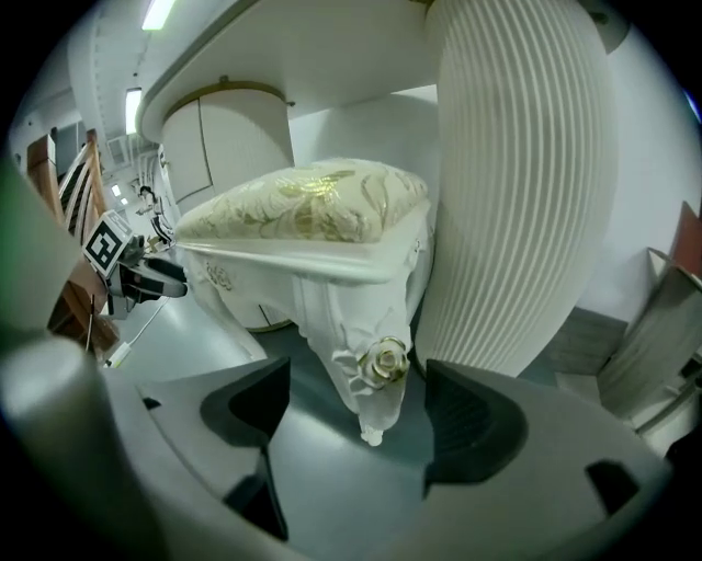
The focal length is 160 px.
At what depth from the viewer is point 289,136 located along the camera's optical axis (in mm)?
400

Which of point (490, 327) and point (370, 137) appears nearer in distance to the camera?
point (490, 327)

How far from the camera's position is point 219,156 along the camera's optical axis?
10.59 inches

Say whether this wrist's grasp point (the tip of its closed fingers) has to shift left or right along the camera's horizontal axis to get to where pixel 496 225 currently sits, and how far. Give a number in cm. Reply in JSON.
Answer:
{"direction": "right", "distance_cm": 16.8}

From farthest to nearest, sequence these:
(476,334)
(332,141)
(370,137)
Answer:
1. (332,141)
2. (370,137)
3. (476,334)

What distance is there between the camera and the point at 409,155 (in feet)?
1.56

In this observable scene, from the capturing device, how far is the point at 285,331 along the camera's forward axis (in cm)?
53.8

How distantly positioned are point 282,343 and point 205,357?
0.30m

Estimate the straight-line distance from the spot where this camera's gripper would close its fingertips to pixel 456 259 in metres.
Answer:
0.21

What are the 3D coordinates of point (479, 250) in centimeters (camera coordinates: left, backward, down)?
(-15.8, -17.6, -3.5)

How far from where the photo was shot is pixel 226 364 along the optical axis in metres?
0.42

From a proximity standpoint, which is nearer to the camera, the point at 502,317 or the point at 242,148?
the point at 502,317

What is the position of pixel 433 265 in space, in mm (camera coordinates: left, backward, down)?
(-148, -287, -23)

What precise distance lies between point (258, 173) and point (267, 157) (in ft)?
0.17

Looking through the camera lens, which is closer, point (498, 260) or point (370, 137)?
point (498, 260)

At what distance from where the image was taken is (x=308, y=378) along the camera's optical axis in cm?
40.2

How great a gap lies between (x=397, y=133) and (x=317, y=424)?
2.891 ft

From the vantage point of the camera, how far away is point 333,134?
0.54 m

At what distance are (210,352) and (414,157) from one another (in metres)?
0.99

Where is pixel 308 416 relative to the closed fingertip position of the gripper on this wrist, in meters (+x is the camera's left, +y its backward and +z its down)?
(0.098, -0.212, 0.276)

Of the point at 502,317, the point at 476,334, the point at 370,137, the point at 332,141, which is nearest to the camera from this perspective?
the point at 502,317

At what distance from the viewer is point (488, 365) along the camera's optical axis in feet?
0.72

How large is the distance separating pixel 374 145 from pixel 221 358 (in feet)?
3.02

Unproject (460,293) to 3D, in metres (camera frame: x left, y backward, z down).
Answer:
(-0.160, -0.223, 0.022)

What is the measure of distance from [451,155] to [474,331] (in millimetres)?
259

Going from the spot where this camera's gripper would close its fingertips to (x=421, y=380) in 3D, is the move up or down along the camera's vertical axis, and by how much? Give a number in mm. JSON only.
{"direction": "down", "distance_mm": 206}

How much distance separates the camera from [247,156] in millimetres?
308
